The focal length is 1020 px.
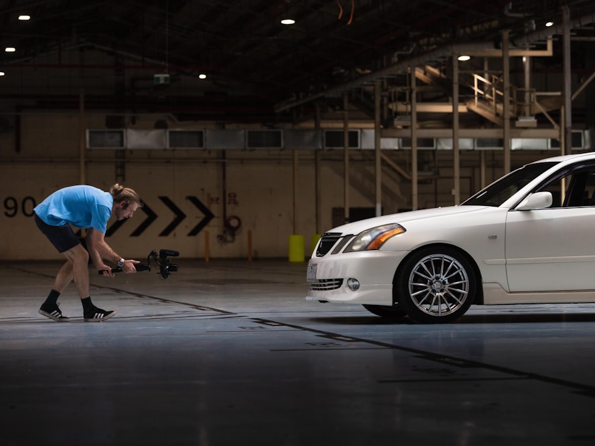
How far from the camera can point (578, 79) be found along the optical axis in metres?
34.3

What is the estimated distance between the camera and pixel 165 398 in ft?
16.9

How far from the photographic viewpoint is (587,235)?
9.21 metres

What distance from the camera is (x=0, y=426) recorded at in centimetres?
446

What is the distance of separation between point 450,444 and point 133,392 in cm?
198

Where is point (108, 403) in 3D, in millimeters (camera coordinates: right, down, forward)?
(-931, 888, 5018)

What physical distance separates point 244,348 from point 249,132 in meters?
24.2

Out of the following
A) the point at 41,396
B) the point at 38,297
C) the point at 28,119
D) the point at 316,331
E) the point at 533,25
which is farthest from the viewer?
the point at 28,119

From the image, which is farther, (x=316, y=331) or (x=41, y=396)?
(x=316, y=331)

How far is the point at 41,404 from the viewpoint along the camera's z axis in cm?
499

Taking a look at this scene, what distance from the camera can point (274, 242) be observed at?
34.9m

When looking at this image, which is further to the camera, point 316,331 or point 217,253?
point 217,253

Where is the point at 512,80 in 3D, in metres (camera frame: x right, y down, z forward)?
(7.04, -4.67, 33.33)

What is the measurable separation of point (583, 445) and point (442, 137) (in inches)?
940

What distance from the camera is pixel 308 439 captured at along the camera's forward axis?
13.5 feet

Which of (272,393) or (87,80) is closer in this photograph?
(272,393)

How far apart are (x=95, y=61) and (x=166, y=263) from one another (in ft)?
83.5

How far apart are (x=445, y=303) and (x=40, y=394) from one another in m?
4.66

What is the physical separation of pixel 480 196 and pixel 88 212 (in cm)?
378

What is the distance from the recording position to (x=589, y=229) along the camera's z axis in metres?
9.21

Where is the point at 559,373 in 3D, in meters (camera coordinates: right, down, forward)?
(1.53, 0.88, 5.92)

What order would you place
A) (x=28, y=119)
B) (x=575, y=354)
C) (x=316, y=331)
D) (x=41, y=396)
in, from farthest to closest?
(x=28, y=119), (x=316, y=331), (x=575, y=354), (x=41, y=396)

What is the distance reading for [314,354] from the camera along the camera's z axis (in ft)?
22.7
